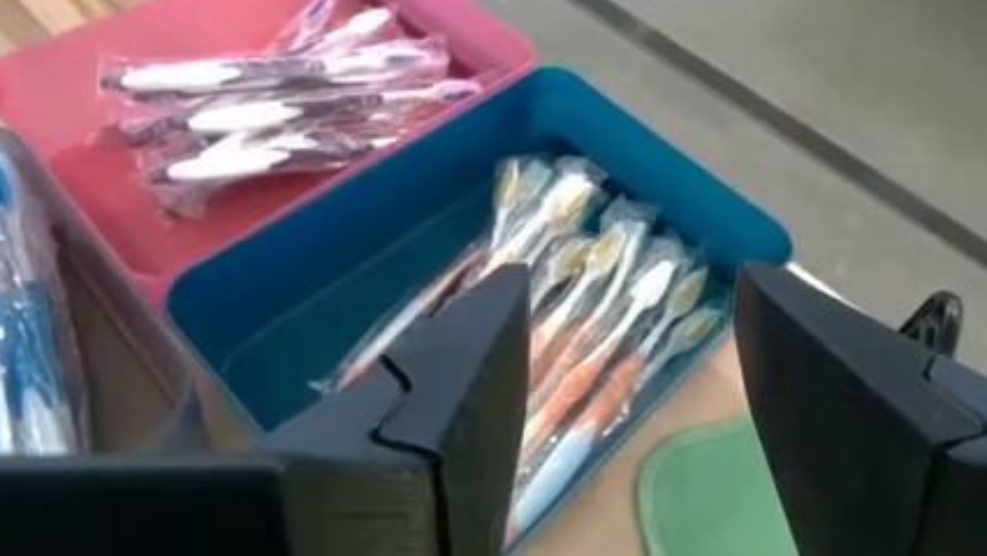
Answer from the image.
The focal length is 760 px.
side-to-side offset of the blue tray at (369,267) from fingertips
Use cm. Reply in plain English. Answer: Maybe 13 cm left.
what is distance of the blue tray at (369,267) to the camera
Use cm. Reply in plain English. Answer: Looks like 42 cm.
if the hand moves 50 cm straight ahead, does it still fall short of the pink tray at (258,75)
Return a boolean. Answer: False
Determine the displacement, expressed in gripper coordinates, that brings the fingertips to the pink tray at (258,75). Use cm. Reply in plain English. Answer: Move 20 cm left, 5 cm down and 34 cm forward.
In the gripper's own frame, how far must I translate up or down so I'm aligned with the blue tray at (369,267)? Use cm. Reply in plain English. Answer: Shift 14 cm down.
